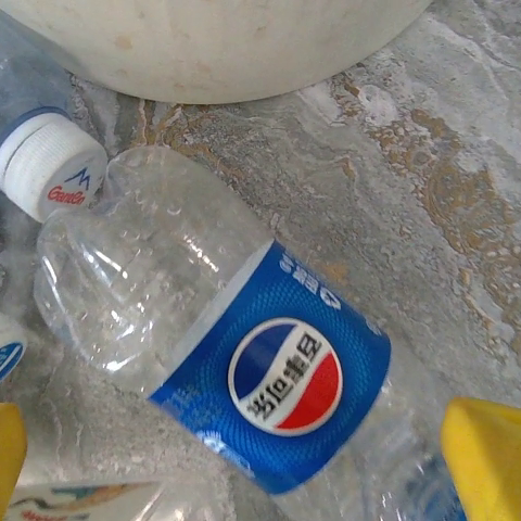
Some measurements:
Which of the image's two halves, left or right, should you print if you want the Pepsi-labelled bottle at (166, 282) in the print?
left
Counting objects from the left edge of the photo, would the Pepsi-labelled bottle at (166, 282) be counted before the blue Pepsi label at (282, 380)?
yes
